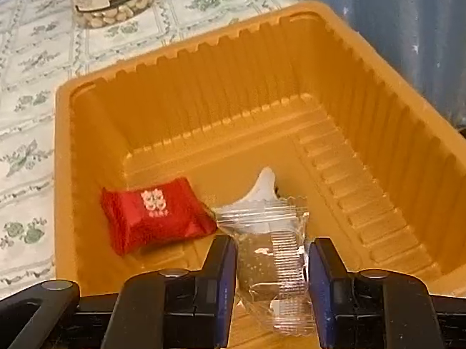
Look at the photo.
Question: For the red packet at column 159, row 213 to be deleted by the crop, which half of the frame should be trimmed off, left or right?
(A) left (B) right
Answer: (A) left

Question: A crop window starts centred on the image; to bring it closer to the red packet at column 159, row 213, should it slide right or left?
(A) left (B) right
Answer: (A) left

